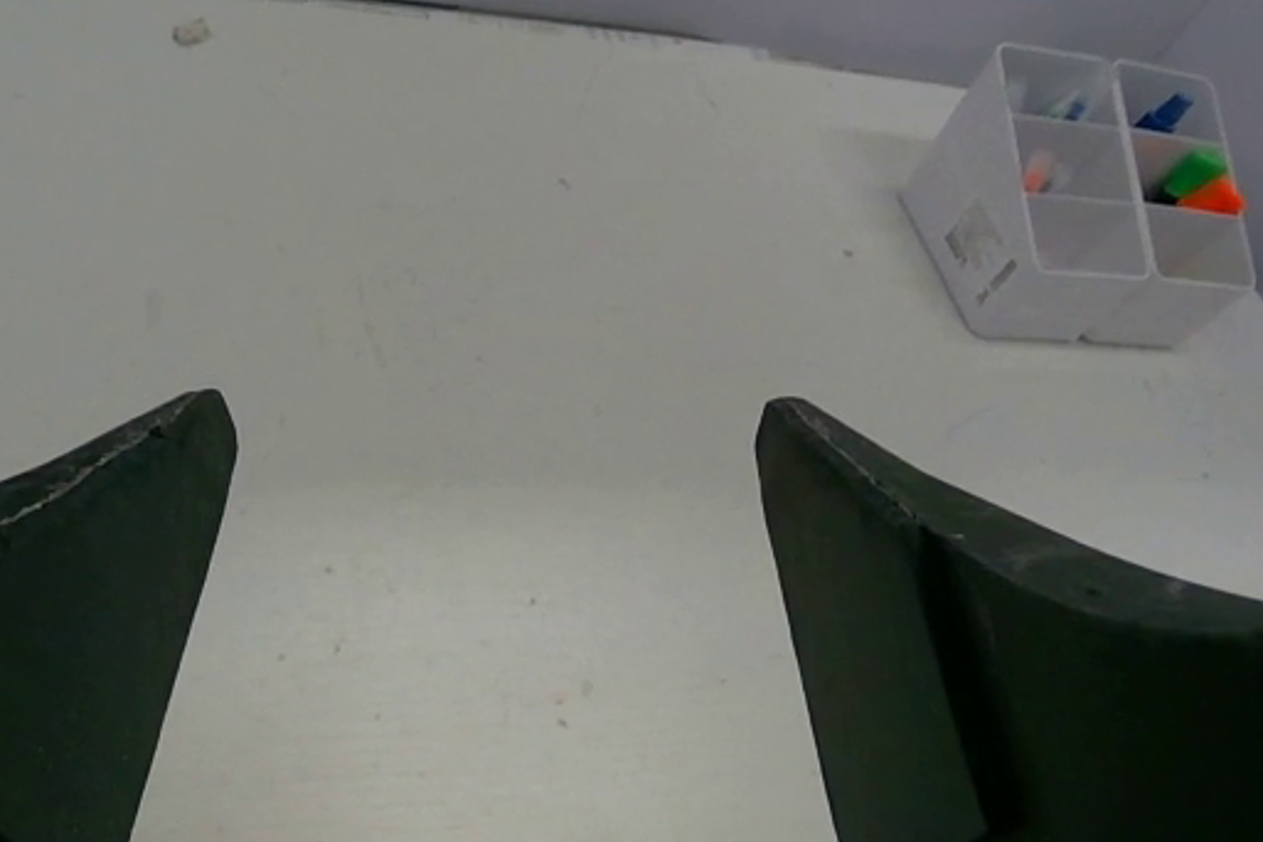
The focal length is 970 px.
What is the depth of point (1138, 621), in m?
0.061
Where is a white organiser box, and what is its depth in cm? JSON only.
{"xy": [1077, 291], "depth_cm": 62.1}
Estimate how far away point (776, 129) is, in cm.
74.8
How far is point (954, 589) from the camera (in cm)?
8.0
